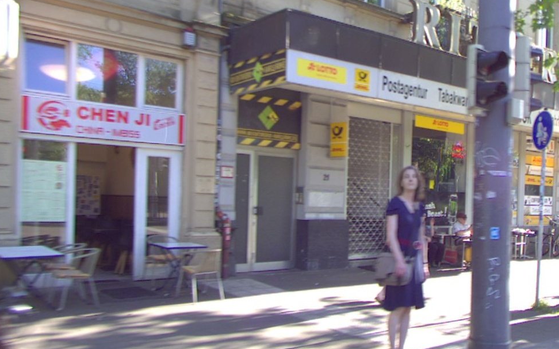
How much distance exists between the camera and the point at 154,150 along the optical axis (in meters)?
9.69

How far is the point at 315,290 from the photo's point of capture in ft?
29.7

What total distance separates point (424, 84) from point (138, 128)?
5115mm

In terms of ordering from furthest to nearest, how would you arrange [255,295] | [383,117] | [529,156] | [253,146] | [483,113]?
1. [529,156]
2. [383,117]
3. [253,146]
4. [255,295]
5. [483,113]

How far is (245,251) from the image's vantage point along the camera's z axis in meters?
10.8

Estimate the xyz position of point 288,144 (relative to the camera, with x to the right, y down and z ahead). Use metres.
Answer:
(0.20, -0.56, 11.21)

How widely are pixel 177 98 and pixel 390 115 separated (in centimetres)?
493

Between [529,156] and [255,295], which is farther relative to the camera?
[529,156]

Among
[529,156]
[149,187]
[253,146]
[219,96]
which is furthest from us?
[529,156]

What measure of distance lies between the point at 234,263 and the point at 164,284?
83.4 inches

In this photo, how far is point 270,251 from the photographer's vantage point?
11105 millimetres

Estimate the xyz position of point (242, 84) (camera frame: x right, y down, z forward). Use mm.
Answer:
(-600, -1452, 9872)

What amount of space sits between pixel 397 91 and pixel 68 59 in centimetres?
533

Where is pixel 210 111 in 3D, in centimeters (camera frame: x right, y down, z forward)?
(-114, -102, 988)

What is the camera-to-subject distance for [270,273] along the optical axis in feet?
34.7

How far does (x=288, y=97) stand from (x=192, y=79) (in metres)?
2.22

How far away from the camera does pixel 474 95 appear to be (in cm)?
512

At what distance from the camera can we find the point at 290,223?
11457 millimetres

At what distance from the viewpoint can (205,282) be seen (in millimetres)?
9588

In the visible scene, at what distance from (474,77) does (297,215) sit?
665cm

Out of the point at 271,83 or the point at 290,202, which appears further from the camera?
the point at 290,202

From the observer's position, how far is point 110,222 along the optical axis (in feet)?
38.2

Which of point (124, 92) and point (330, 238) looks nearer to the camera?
point (330, 238)
